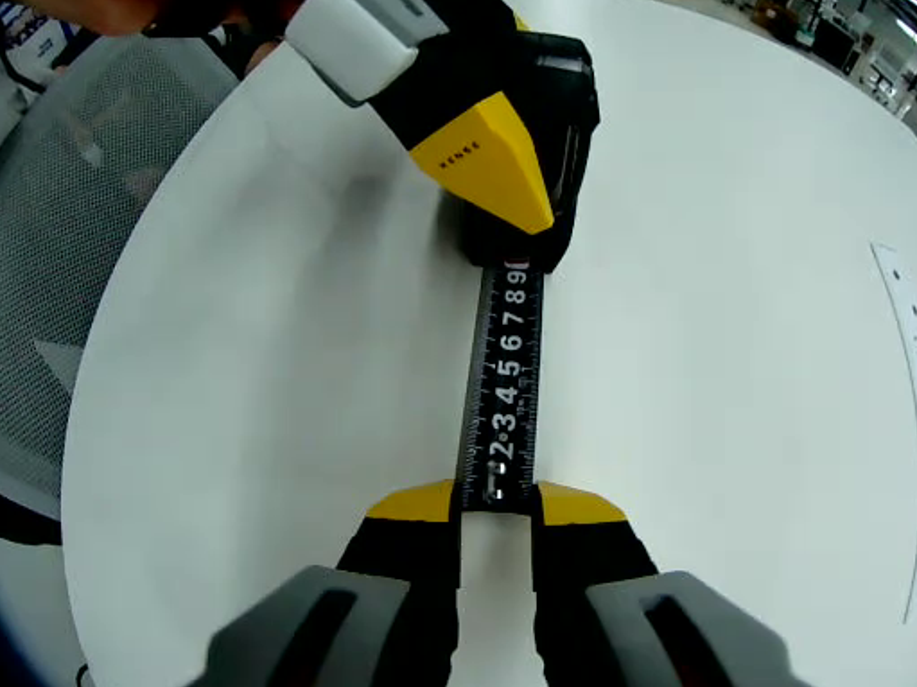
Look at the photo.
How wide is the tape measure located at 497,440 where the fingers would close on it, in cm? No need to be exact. A gripper closing on the tape measure located at 497,440 needs an opening of about 2 centimeters.
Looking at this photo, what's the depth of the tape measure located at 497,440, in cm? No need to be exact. The depth of the tape measure located at 497,440 is 12 centimeters.
